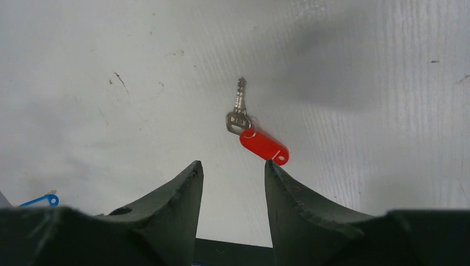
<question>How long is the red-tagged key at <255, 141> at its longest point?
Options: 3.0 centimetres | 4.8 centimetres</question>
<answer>4.8 centimetres</answer>
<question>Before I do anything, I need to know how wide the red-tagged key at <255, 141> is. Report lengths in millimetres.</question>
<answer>20 millimetres</answer>
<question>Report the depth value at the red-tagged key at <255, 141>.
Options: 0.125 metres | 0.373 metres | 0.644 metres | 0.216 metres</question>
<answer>0.216 metres</answer>
